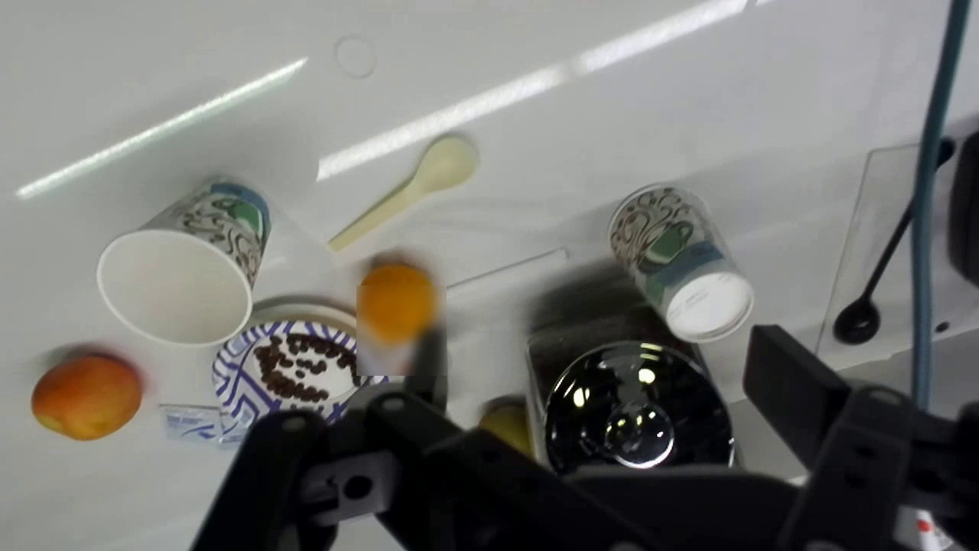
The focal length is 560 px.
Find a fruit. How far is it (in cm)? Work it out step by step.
Pixel: (86, 396)
Opposite edges: (74, 360), (99, 438)
Apparent span = √((99 − 74)² + (438 − 360)²) = 82 px
Actual span ≈ 7.0 cm
Distance = focal length × actual span ÷ apparent span = 560 × 7.0 ÷ 82 = 47.8 cm
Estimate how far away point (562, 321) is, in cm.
52.3
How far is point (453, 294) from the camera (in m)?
0.499
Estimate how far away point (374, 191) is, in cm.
44.0
